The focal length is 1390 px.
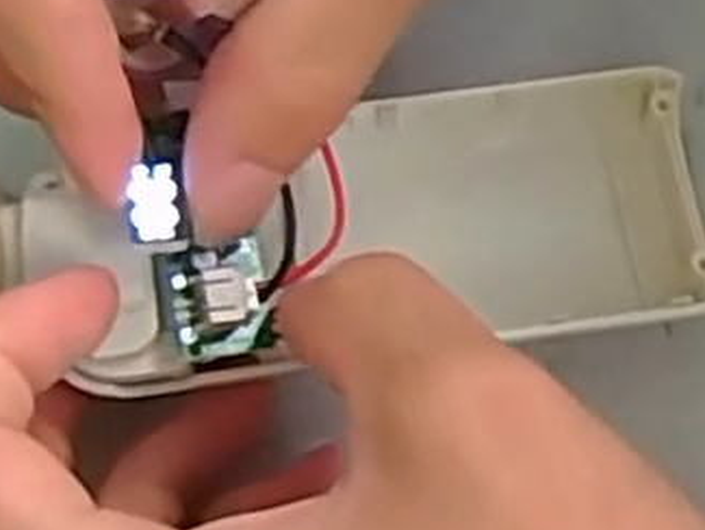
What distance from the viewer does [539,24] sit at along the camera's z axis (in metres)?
0.24

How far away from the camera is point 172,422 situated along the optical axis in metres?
0.22

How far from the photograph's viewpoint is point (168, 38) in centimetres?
20.4

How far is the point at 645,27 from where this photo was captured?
0.798 feet

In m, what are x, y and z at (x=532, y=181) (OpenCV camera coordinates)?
(0.030, -0.014, 0.231)

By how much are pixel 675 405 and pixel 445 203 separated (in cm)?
5.0

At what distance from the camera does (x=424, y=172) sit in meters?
0.23

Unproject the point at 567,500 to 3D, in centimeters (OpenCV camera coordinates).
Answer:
(2.4, 2.6, 15.7)

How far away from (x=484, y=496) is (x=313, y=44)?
70 mm

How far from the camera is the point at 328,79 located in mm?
194

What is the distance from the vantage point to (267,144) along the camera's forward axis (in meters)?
0.20

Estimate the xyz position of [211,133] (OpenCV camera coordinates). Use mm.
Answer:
(-20, -19, 196)

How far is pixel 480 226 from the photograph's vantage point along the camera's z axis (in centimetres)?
23.1

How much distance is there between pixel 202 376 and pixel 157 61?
0.156 ft

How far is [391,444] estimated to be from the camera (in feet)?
0.53
